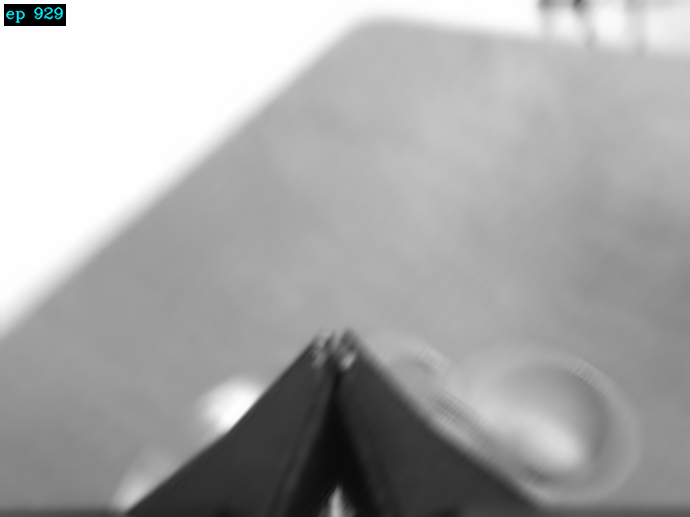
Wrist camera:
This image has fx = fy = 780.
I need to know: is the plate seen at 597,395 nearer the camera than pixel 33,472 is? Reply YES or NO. YES
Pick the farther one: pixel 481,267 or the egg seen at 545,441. Pixel 481,267
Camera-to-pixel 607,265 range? 28.9 inches
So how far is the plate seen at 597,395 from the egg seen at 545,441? 2.0 inches
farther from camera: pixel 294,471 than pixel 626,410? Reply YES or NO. NO
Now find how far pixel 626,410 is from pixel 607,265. 6.2 inches
